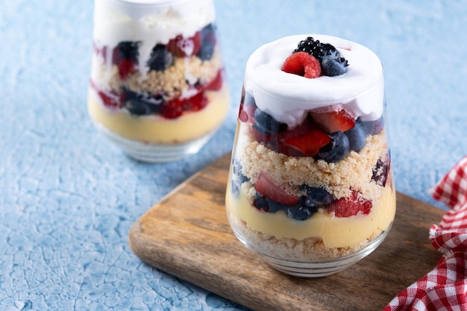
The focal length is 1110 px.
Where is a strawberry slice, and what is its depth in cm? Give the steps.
Location: (303, 139)
Edge pixels: (277, 145), (326, 134)
Size in pixels = sqrt((326 - 277)^2 + (145 - 134)^2) = 50 px
True size: about 2.4 cm
Depth = focal length * true size / size in pixels = 1110 * 2.4 / 50 = 53.3 cm
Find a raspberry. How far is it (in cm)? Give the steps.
Location: (350, 206)
Edge pixels: (327, 209), (371, 203)
Size in pixels = sqrt((371 - 327)^2 + (209 - 203)^2) = 44 px
True size: about 2.2 cm
Depth = focal length * true size / size in pixels = 1110 * 2.2 / 44 = 55.5 cm
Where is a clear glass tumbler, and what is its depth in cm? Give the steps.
Location: (310, 156)
Edge pixels: (308, 277), (315, 35)
Size in pixels = sqrt((315 - 308)^2 + (277 - 35)^2) = 242 px
True size: about 12.2 cm
Depth = focal length * true size / size in pixels = 1110 * 12.2 / 242 = 56.0 cm
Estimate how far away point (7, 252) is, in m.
0.653
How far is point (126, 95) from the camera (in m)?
0.701
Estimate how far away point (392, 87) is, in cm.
84.2
